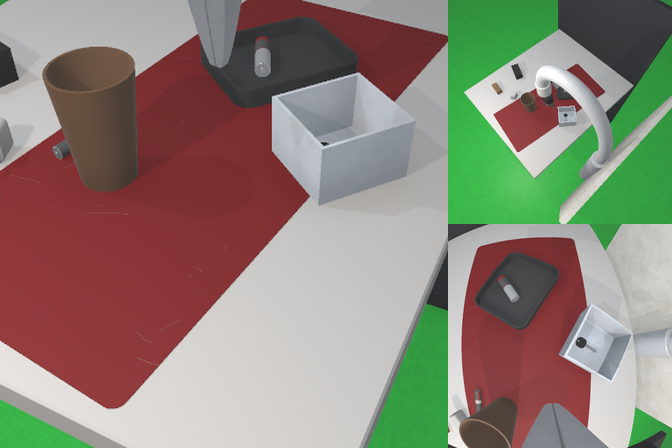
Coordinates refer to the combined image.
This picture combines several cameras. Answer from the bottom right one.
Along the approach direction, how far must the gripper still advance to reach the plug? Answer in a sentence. Depth-wise, along the approach, the plug lies in front of the fingers by 8.1 cm.
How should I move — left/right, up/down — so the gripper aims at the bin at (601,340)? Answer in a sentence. The in-plane displacement between the gripper axis and the bin at (601,340) amounts to 11.0 cm to the right and 7.7 cm up.
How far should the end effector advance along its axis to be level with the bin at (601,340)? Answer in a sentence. Measured along the approach axis, the fingertips are short of the bin at (601,340) by 11.2 cm.
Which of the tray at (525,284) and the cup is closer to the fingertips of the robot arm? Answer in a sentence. Of the cup and the tray at (525,284), the fingertips are closer to the cup.
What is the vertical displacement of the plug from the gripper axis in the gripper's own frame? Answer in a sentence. In the gripper's frame, the plug sits relative to its pointing line, up or down, at 9.7 cm down.
